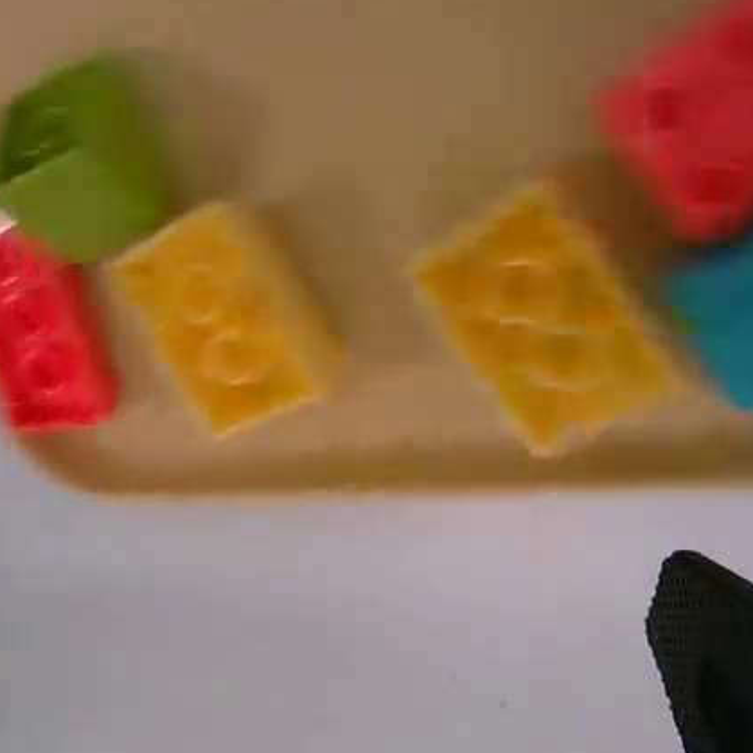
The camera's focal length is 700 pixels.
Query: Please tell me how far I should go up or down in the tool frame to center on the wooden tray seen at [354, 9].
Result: For the arm to point straight at the wooden tray seen at [354, 9], its up/down shift in the gripper's own frame is 3 inches up.
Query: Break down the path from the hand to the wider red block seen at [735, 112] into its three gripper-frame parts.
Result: Should be 3 inches to the right, 2 inches up and 2 inches forward.
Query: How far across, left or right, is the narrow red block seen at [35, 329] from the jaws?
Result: Maybe 3 inches to the left.
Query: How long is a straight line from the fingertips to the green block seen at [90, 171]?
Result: 4 inches from the fingertips.
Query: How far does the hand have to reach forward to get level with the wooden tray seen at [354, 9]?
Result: Looks like 4 inches.
